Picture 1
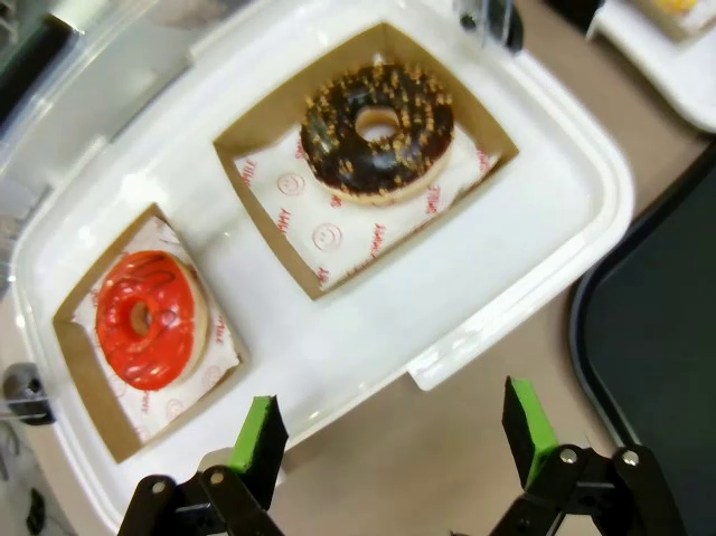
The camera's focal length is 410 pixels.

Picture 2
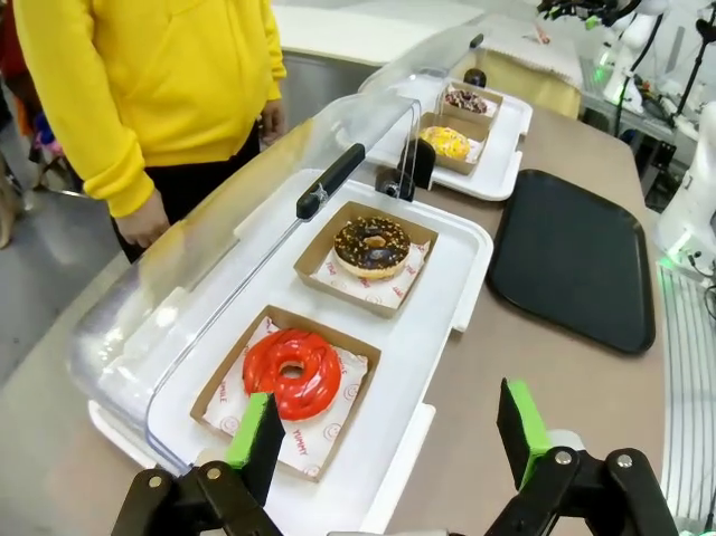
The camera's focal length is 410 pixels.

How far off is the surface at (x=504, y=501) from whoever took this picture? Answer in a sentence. I'd estimate 32.1 centimeters.
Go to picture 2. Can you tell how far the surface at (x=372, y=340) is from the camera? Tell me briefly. 43.1 centimeters or so.
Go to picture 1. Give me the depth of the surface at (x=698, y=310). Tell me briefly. Looks like 20.1 centimeters.
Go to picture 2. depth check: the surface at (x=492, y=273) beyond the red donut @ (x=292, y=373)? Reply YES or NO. YES
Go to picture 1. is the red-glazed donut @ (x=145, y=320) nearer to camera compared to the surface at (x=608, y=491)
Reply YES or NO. NO
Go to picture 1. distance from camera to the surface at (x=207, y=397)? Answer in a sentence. It's roughly 24.4 centimeters from the lens.
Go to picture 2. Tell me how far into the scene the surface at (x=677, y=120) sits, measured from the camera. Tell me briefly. Approximately 135.2 centimeters.
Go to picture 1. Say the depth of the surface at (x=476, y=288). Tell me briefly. Roughly 23.2 centimeters from the viewpoint.
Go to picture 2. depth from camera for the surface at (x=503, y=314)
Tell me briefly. Maybe 47.1 centimeters.
